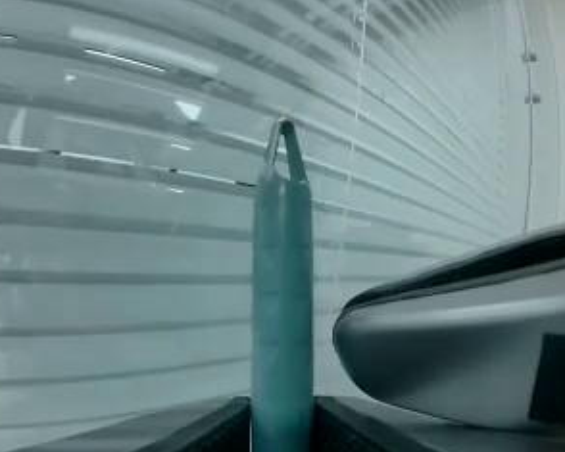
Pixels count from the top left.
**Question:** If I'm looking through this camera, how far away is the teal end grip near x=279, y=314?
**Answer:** 9.6 cm.

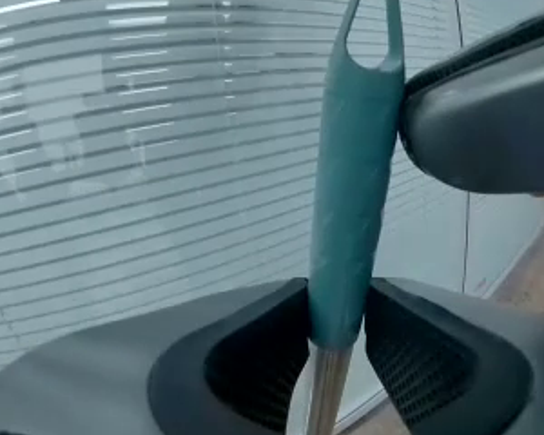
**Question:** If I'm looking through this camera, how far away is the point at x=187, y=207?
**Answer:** 35.8 cm.

